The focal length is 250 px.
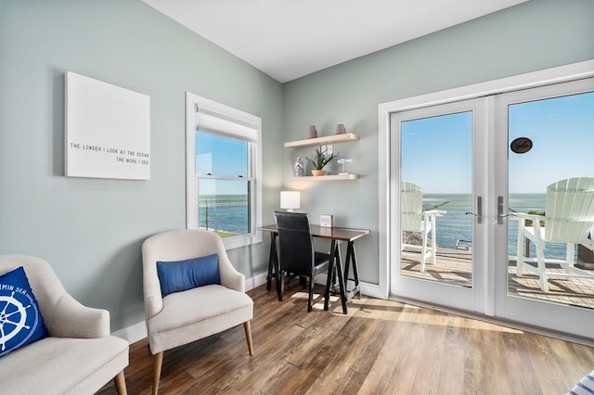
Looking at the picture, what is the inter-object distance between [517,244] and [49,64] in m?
3.84

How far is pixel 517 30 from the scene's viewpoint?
2.12 metres

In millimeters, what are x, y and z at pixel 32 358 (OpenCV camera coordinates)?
(-1186, 723, 1128)

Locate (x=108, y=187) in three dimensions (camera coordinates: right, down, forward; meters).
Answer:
(-1.43, -0.07, 1.90)

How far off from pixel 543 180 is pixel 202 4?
3.25 meters

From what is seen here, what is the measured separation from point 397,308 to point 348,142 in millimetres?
1915

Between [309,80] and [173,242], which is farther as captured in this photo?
[309,80]

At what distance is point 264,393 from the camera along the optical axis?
1.50 meters

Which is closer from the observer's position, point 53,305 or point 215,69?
point 53,305

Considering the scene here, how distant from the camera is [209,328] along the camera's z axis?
1.64 meters

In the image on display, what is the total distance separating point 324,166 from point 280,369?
88.1 inches

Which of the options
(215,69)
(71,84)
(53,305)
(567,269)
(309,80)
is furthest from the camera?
(309,80)

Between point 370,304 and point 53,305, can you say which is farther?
point 370,304

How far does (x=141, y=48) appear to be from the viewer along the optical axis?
2104 mm

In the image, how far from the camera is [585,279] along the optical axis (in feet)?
6.64

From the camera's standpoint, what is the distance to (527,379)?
1.59 m

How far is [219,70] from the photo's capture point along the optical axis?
2746 mm

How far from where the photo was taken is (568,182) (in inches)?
80.7

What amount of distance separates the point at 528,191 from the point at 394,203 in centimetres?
112

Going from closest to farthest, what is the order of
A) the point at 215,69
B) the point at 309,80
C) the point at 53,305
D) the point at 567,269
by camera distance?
1. the point at 53,305
2. the point at 567,269
3. the point at 215,69
4. the point at 309,80

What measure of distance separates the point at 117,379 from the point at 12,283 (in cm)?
72

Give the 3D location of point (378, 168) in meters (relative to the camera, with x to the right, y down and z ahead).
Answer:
(0.92, -0.33, 2.83)

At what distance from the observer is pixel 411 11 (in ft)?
7.26
